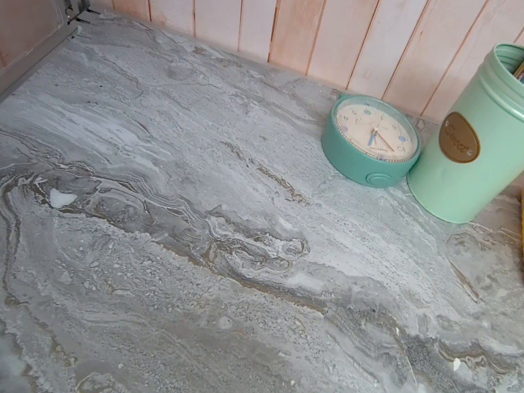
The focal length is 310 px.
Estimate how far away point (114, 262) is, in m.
0.251
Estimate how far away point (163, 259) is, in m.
0.263
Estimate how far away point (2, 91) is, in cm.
31.0
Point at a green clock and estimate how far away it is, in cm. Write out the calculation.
Pixel: (370, 140)
Endpoints: (329, 116), (409, 168)
Span in the image = sqrt((409 - 329)^2 + (168 - 116)^2) = 95 px
Physical span ≈ 11.1 cm
Depth = focal length * physical span / span in the image = 310 * 11.1 / 95 = 36.2 cm
